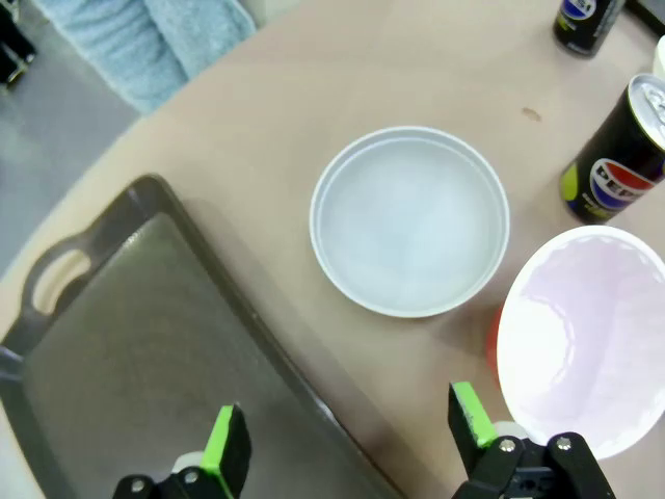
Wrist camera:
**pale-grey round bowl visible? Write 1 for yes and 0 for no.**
1

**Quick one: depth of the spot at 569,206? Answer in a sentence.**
Seen from the camera, the spot at 569,206 lies at a depth of 22.6 centimetres.

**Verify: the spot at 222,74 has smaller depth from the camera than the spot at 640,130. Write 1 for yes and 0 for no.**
0

